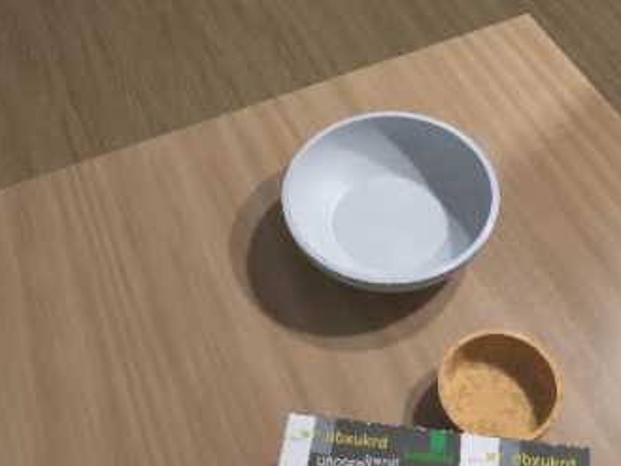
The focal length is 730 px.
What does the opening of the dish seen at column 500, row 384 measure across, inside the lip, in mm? 54 mm
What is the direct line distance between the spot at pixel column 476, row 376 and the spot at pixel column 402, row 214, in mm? 109 mm
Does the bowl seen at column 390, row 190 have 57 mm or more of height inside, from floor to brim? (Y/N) N
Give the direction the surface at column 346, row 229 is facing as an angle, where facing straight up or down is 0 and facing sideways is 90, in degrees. 0 deg
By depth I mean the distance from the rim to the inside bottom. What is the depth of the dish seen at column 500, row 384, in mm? 16 mm
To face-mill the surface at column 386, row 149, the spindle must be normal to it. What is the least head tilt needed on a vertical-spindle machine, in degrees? 42 deg
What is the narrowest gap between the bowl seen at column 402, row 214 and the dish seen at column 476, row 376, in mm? 32 mm
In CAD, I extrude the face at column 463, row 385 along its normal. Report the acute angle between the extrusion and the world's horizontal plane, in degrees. 90 deg
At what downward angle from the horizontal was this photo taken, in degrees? 55 deg
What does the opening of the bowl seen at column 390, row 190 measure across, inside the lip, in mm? 112 mm
